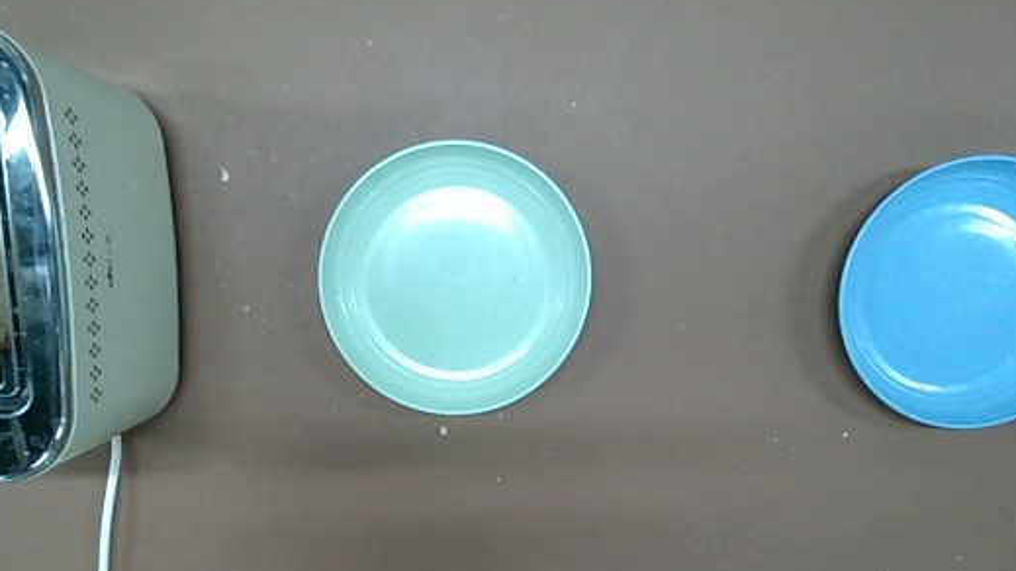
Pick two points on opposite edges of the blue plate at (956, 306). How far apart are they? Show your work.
Actual size: about 19.3 cm
Edge pixels: (958, 161), (958, 427)
Apparent size = 427 - 161 = 266 px
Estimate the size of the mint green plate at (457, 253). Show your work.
Actual size: about 19.8 cm
Edge pixels: (455, 141), (455, 413)
Apparent size = 413 - 141 = 272 px
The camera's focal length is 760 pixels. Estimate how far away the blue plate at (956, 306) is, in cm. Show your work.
Distance from the camera = focal length * actual size / apparent size = 760 * 19.3 / 266 = 55.1 cm
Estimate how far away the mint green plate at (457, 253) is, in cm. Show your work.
Distance from the camera = focal length * actual size / apparent size = 760 * 19.8 / 272 = 55.3 cm
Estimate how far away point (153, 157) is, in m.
0.53
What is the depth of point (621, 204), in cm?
56.2
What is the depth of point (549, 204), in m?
0.55
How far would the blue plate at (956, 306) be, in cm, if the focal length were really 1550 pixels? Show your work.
Distance from the camera = focal length * actual size / apparent size = 1550 * 19.3 / 266 = 112.5 cm
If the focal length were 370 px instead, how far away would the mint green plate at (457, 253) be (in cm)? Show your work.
Distance from the camera = focal length * actual size / apparent size = 370 * 19.8 / 272 = 26.9 cm
